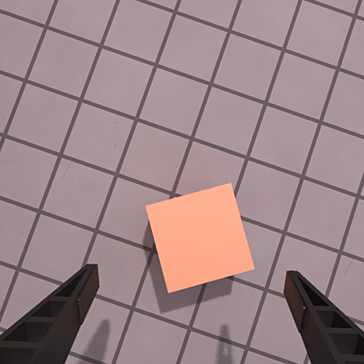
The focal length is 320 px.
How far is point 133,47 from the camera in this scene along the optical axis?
252 mm

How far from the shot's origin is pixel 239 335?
24.2cm

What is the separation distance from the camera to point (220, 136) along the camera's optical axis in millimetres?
249

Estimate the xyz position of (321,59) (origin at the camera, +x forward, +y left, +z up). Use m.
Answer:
(0.252, -0.112, 0.099)

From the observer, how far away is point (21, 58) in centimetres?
25.1

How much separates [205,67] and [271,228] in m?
0.138

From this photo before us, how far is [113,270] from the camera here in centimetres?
24.4

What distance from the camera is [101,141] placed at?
249mm

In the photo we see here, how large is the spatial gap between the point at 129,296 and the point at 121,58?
0.610 ft

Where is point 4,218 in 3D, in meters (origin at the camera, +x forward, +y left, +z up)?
(0.245, 0.137, -0.028)

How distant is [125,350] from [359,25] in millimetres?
316

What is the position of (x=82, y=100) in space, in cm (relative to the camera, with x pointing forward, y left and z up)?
(25.0, 7.9, 6.4)

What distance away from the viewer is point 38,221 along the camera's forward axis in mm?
245

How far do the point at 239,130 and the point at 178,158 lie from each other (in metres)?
0.053

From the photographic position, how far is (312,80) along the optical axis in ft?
0.825

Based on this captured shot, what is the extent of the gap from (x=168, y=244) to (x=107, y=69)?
0.149 metres

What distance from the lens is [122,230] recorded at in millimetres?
245
